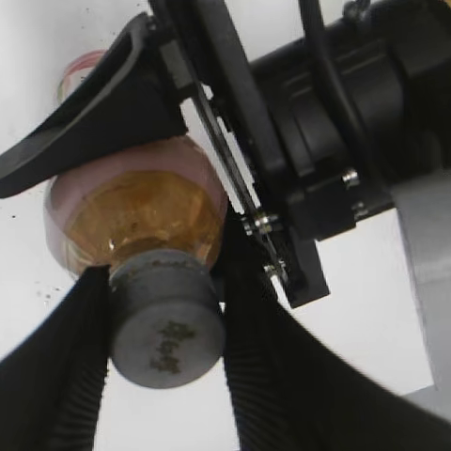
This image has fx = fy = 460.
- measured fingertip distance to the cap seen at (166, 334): 1.8 cm.
